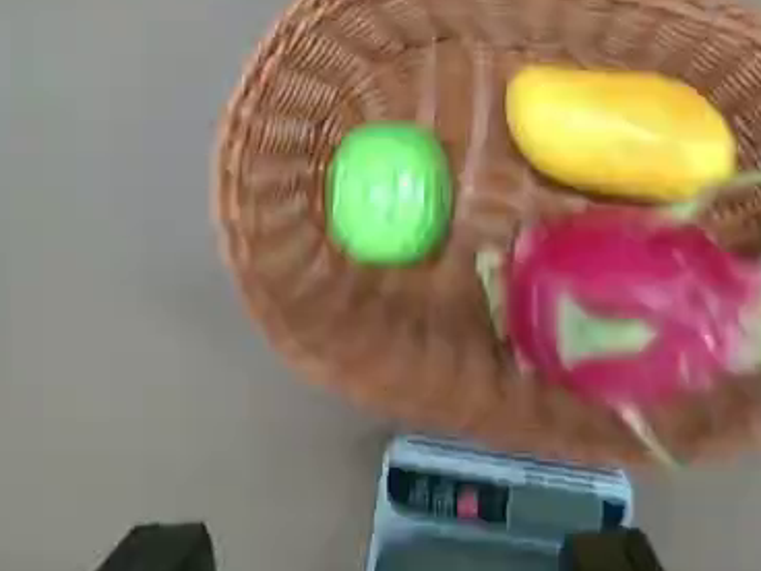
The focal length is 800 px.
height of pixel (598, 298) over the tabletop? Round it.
approximately 12 cm
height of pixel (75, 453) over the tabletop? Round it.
approximately 0 cm
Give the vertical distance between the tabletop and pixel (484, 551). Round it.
approximately 2 cm
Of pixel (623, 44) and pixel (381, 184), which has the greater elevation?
pixel (381, 184)
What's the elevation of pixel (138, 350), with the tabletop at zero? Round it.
approximately 0 cm
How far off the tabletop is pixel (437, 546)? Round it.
approximately 2 cm
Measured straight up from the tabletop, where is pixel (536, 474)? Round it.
approximately 2 cm
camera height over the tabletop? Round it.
approximately 47 cm
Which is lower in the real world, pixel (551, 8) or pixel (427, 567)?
pixel (427, 567)
